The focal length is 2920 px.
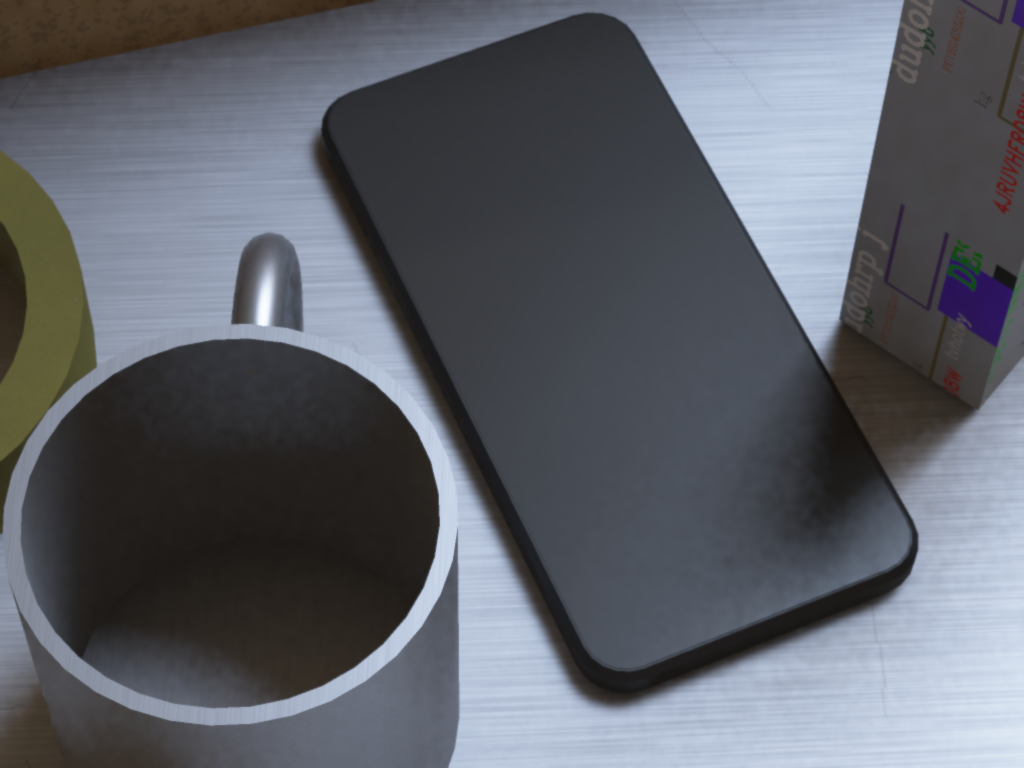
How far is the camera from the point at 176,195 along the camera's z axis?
61.8 centimetres

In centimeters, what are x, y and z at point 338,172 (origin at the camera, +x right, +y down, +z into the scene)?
(-3.7, -4.5, 61.5)

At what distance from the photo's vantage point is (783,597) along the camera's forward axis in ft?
1.84

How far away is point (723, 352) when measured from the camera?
0.59m

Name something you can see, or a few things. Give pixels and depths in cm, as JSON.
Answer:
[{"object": "phone", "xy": [616, 352], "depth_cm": 59.0}]

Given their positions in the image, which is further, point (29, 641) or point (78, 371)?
point (78, 371)

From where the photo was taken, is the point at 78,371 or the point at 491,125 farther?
the point at 491,125

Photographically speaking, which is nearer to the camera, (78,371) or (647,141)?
(78,371)

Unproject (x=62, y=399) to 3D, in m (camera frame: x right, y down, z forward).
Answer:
(-0.077, 0.003, 0.502)

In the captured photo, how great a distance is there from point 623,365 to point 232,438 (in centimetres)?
9.0

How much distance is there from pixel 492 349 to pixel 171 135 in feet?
0.30

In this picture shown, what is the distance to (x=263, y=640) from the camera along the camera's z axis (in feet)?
1.84

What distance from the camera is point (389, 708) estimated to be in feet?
1.61

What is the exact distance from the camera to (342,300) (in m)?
0.60

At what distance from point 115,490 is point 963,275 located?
0.17 meters

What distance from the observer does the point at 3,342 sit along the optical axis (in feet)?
1.97

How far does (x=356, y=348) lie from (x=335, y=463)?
63 mm

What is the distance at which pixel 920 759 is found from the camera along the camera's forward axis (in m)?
0.55
